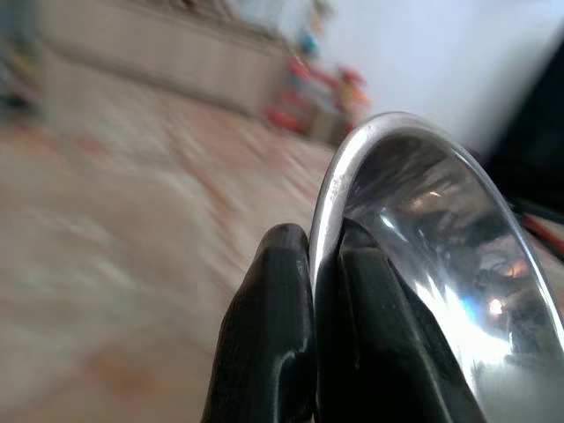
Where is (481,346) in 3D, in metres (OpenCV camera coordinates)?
(0.097, 0.067, 0.176)

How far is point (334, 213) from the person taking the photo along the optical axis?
86 mm

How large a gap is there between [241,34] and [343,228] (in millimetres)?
866

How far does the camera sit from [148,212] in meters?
0.37

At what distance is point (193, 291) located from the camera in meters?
0.29

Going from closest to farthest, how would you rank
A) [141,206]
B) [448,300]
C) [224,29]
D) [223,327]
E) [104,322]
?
[223,327] < [448,300] < [104,322] < [141,206] < [224,29]

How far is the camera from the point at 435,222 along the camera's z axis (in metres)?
0.17

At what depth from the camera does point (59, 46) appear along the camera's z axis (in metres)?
0.88

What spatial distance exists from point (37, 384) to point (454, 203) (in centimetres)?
24.1

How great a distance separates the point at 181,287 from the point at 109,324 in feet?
0.21

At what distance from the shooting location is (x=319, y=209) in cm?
8.7

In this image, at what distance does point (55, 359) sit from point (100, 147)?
32.2 cm

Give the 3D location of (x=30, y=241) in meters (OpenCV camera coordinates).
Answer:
(-0.204, 0.024, 0.282)

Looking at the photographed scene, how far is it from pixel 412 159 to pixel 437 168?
0.73 inches

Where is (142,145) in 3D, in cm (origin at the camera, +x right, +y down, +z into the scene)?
(-20.4, -9.3, 50.6)

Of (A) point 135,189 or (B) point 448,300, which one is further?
(A) point 135,189

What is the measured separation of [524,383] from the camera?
0.17 meters

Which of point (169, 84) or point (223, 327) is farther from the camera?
point (169, 84)

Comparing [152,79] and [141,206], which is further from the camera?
[152,79]

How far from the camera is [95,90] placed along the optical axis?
91.9 cm

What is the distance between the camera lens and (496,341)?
0.581ft

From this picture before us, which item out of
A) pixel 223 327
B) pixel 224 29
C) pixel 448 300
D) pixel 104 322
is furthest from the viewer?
pixel 224 29

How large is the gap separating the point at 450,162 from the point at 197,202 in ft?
1.04
